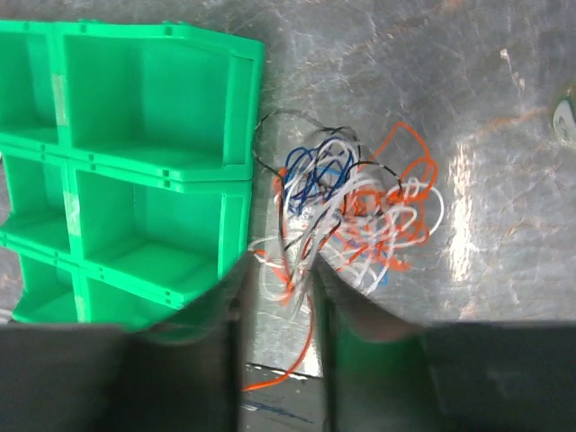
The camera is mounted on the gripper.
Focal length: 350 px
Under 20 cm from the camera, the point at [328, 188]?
No
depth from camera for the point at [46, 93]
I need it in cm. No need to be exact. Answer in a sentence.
I'd say 44 cm.
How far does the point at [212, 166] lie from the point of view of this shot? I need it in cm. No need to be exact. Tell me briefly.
Roughly 32 cm.
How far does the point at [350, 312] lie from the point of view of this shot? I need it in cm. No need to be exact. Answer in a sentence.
The point at [350, 312] sits about 8 cm away.
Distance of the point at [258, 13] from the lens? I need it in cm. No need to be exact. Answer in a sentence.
It's roughly 32 cm from the lens.
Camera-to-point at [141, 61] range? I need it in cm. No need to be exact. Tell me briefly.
Depth: 37 cm.
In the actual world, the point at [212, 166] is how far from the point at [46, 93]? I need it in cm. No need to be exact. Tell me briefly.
Best guess: 29 cm.
